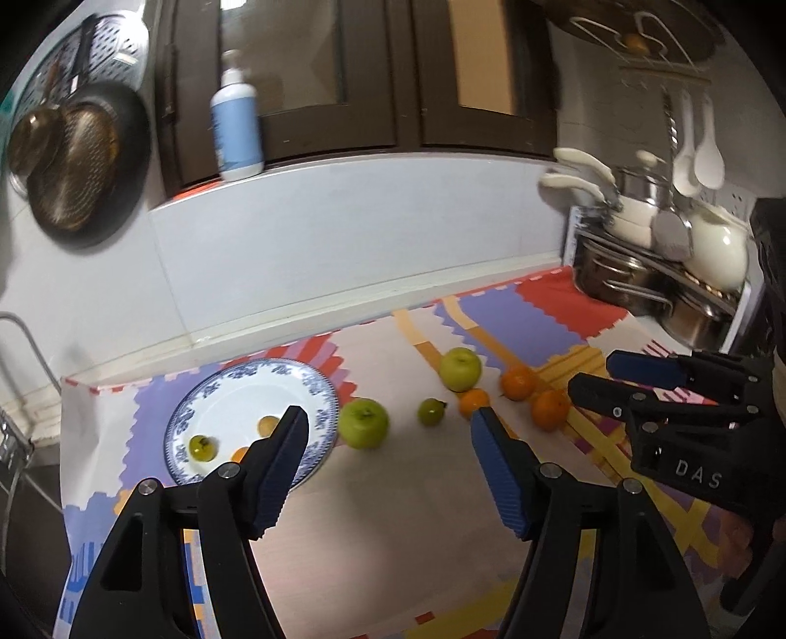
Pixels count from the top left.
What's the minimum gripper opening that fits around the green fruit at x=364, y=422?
Roughly 4.7 cm.

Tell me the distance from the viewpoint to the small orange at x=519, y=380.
About 30.1 cm.

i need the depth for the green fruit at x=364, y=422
26.0 cm, roughly.

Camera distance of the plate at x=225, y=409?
Approximately 32.4 cm.

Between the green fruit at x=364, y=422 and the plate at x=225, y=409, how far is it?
approx 19.1 cm

